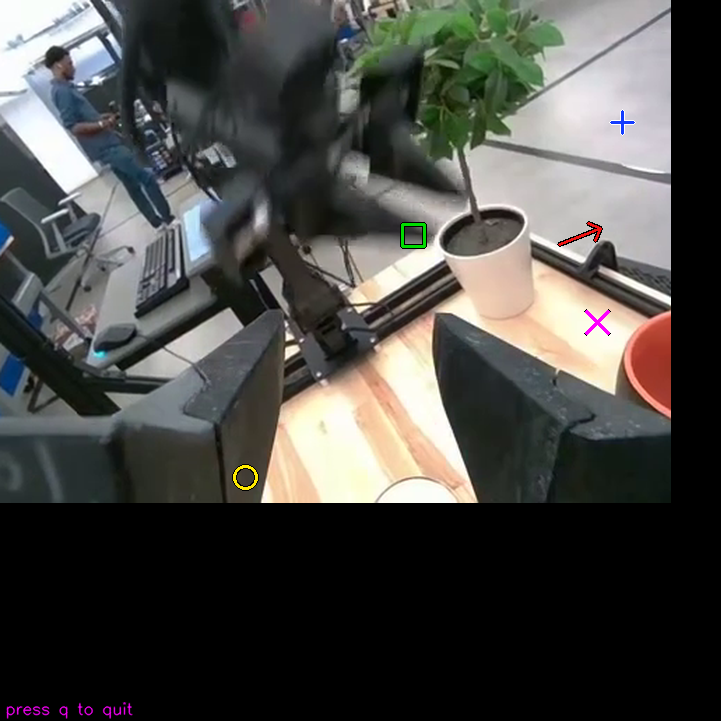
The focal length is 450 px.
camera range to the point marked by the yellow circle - 7 centimetres
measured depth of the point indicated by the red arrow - 222 centimetres
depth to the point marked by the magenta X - 64 centimetres
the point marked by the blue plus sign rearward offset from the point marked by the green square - 261 centimetres
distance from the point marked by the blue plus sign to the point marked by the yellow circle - 343 centimetres
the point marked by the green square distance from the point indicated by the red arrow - 231 centimetres
